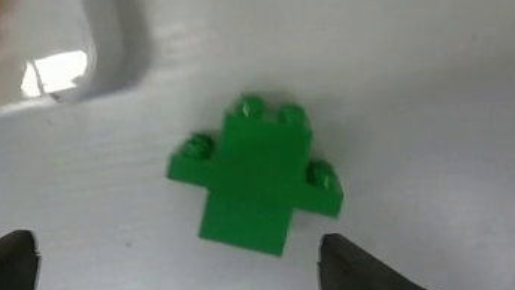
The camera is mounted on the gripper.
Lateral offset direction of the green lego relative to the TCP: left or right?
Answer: The green lego? right.
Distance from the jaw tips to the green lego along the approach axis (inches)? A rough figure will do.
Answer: 2 inches.
